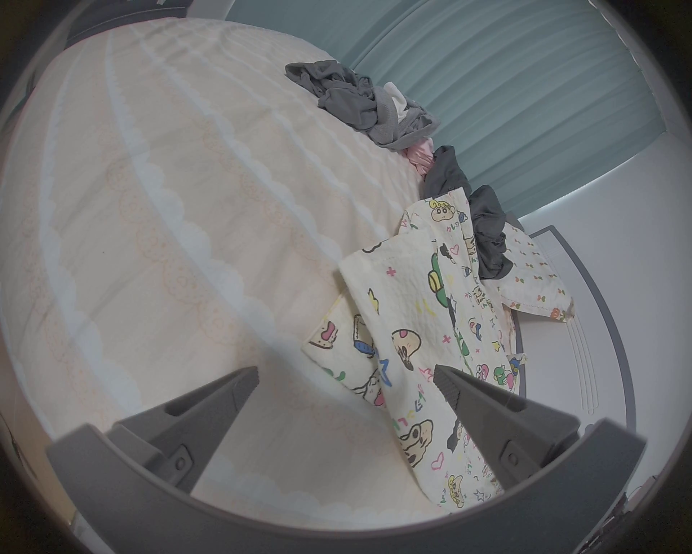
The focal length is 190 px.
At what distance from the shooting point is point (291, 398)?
0.302 ft

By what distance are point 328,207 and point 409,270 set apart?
3.59 inches

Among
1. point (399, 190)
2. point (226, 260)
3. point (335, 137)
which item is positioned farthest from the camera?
point (399, 190)

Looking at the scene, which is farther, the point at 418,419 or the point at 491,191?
the point at 491,191

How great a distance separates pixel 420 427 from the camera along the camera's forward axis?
0.374 ft

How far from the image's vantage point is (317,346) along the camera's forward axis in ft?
0.351

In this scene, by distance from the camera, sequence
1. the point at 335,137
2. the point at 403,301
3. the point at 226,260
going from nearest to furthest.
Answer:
the point at 226,260
the point at 403,301
the point at 335,137

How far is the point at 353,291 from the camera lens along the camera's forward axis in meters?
0.123

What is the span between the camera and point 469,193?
0.984ft

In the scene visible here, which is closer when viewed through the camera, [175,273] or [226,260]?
[175,273]

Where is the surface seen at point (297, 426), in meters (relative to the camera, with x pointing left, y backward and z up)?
(0.027, -0.087, -0.085)

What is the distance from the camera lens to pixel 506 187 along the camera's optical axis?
3.535 feet

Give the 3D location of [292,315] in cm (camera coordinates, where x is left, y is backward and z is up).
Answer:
(3.3, -11.2, -2.4)

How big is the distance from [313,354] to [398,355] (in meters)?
0.065

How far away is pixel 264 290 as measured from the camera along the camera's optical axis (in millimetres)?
106

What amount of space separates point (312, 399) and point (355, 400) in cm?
3.3

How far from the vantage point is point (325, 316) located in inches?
4.69

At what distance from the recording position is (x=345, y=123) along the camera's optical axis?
0.281 m

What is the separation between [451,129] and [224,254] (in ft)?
5.030

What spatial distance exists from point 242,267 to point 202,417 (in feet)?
0.260

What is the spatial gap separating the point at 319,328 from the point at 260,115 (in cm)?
22.5

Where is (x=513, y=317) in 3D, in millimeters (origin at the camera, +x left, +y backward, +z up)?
(-816, -705, -199)
